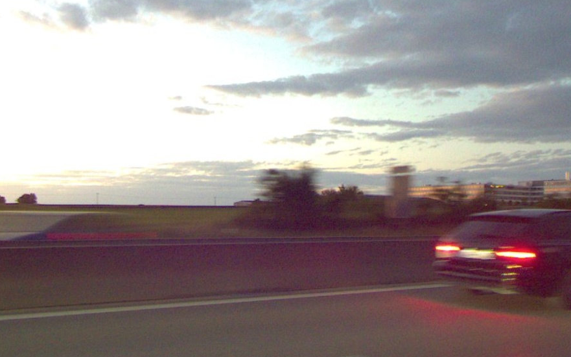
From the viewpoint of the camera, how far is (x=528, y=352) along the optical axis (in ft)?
23.0

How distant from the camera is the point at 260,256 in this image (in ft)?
36.0

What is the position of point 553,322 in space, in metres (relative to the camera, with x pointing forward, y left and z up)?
(8.65, -3.42, -1.81)

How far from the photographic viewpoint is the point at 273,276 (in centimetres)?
1100

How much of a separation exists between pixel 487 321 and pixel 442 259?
0.97m

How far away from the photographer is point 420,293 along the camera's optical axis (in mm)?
8557

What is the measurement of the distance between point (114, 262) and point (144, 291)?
62 centimetres

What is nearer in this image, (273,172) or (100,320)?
(100,320)

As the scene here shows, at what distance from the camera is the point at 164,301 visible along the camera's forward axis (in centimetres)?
940

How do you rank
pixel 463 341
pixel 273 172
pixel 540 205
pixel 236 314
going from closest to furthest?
pixel 463 341
pixel 236 314
pixel 273 172
pixel 540 205

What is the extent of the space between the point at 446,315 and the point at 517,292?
3.54ft

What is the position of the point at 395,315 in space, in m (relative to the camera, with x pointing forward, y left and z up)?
(8.86, -1.48, -1.79)

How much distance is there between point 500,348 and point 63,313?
5283mm

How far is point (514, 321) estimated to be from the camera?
28.8 ft

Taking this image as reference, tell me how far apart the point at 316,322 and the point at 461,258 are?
2.05 metres

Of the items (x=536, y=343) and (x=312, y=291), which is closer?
(x=536, y=343)

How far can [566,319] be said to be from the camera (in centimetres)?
899

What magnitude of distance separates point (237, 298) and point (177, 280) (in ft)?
3.23

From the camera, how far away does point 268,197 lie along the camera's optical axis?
41075mm

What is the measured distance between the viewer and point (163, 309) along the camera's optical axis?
864 centimetres

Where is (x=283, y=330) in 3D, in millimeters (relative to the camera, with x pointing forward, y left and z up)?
(7477, 31, -1714)

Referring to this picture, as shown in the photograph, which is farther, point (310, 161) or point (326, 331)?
point (310, 161)

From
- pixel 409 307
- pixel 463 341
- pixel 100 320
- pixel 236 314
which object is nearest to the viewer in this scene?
pixel 463 341
